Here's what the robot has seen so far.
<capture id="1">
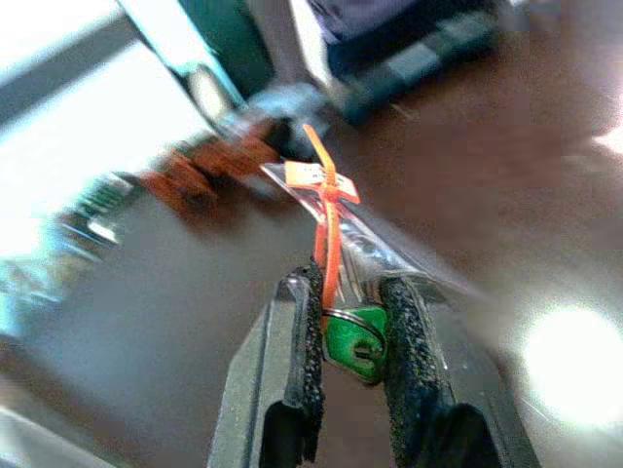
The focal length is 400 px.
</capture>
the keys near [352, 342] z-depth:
3.7 inches
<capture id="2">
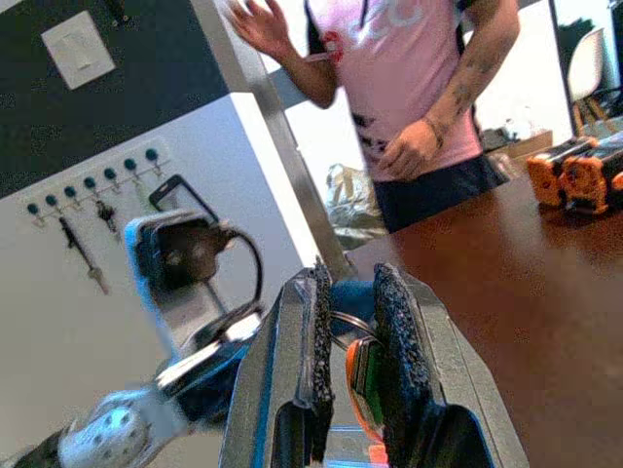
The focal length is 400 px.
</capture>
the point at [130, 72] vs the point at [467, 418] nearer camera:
The point at [467, 418]
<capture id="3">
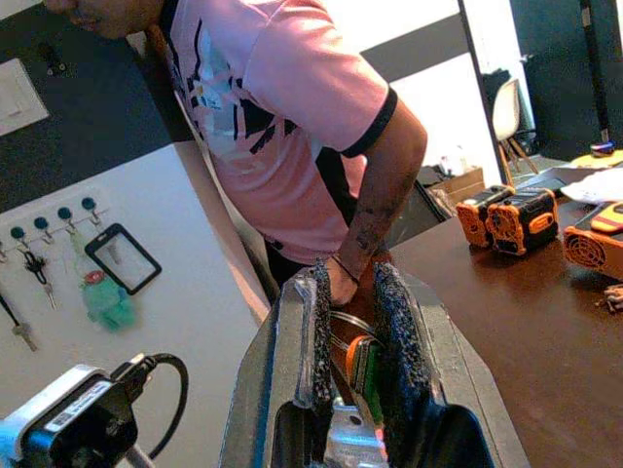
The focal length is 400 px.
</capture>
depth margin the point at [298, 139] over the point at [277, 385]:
23.0 inches
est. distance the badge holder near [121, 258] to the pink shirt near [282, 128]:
14.3 inches
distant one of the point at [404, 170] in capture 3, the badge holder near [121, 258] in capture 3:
The badge holder near [121, 258] in capture 3
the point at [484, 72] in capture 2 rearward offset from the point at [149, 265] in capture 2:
21.5 inches
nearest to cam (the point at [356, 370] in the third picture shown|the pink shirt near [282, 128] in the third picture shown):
The point at [356, 370] in the third picture shown
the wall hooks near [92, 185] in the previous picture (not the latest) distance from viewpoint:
27.3 inches
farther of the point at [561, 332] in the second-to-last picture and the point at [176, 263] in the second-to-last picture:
The point at [561, 332] in the second-to-last picture
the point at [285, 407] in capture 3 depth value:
2.6 inches
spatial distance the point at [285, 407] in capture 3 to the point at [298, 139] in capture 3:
24.2 inches
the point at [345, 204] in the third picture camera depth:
28.2 inches
